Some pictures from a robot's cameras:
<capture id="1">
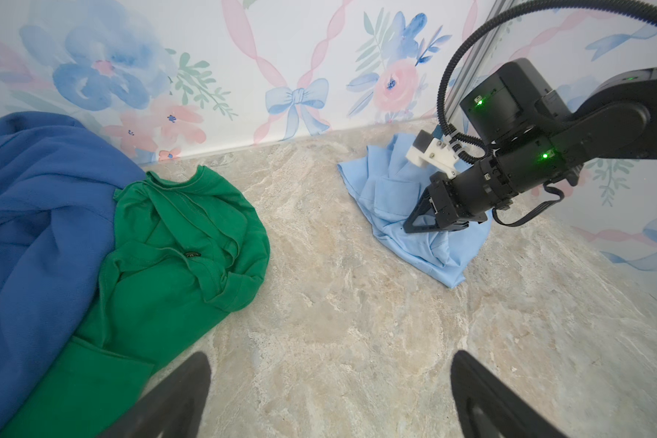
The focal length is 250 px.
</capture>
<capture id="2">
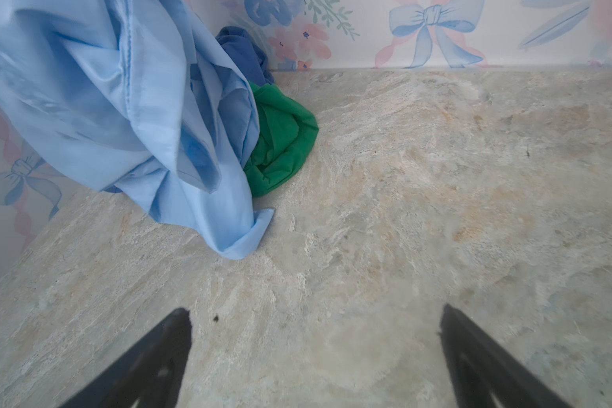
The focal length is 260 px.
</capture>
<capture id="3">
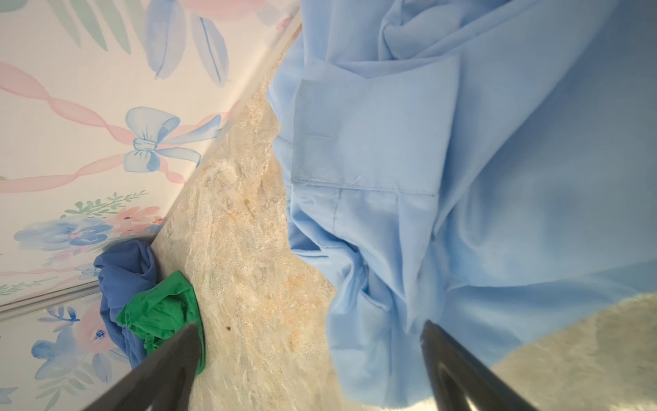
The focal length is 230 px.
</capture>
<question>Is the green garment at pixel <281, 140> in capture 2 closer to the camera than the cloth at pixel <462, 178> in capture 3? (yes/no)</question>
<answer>no</answer>
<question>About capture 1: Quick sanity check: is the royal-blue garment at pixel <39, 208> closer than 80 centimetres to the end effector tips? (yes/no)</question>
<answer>yes</answer>
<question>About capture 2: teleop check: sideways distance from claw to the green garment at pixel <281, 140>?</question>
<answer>left by 5.4 centimetres</answer>
